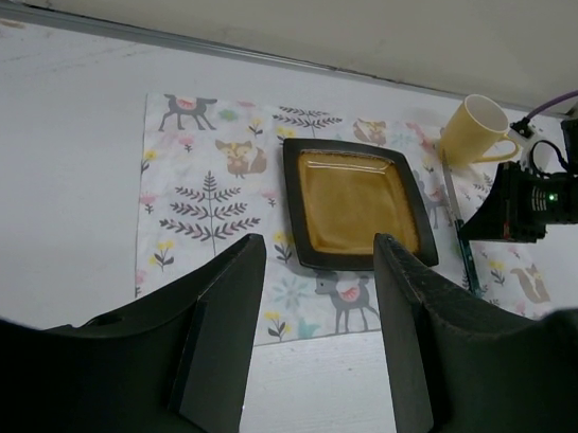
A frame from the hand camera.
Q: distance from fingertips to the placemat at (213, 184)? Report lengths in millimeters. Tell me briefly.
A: The placemat is 386 mm away.
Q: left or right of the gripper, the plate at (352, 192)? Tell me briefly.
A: Right.
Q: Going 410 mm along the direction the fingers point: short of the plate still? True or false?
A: False
